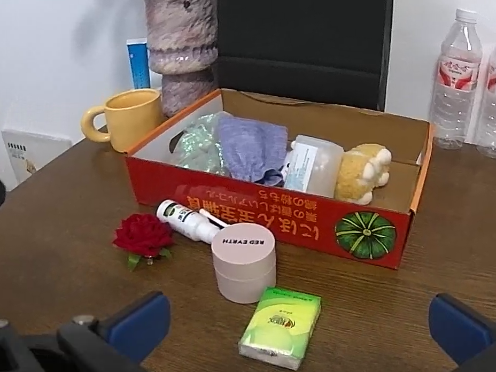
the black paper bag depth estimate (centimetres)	51.4
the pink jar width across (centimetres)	5.4
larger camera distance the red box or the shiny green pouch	shiny green pouch
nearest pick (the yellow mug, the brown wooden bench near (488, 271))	brown wooden bench
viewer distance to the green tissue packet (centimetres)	30.9
